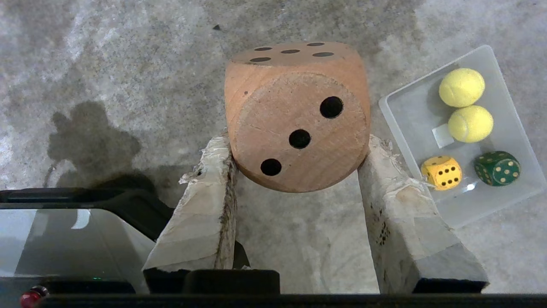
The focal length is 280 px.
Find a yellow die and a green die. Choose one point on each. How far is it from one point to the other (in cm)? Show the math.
Yellow die: pixel (441, 172), depth ≈ 48.3 cm
Green die: pixel (496, 168), depth ≈ 47.4 cm
Offset across the image ≈ 9.3 cm
Depth offset = 48.3 - 47.4 = 0.9 cm
Distance = sqrt(offset across the image^2 + depth offset^2) = sqrt(9.3^2 + 0.9^2) = 9.3 cm
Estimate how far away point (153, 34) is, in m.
0.526
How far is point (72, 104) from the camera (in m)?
0.562
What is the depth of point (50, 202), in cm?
34.2
